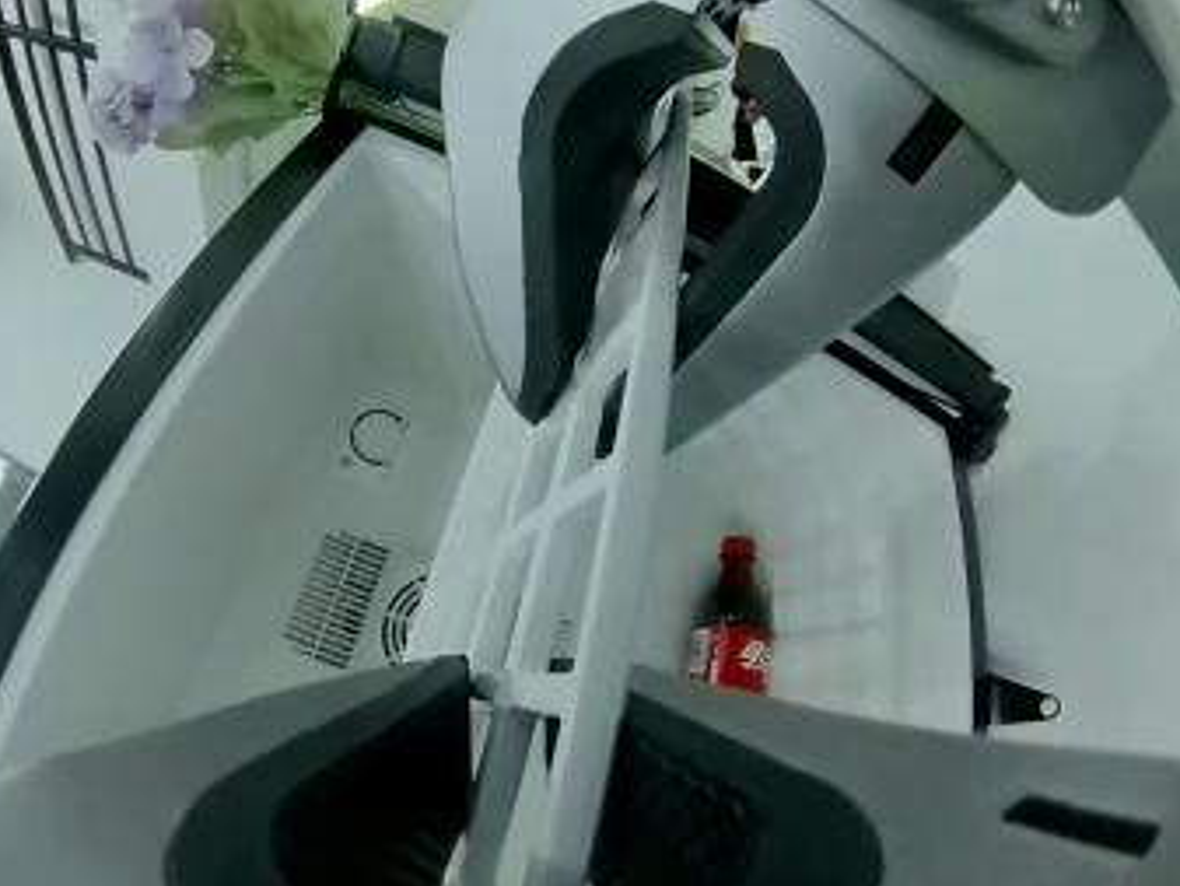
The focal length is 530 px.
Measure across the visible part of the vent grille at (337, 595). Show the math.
Real size ≈ 8.6 cm
Opposite edges: (313, 657), (360, 540)
Size in pixels = √((360 − 313)² + (657 − 540)²) = 126 px
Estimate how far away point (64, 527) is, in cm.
13.3
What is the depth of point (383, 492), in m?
0.385
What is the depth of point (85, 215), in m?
2.545
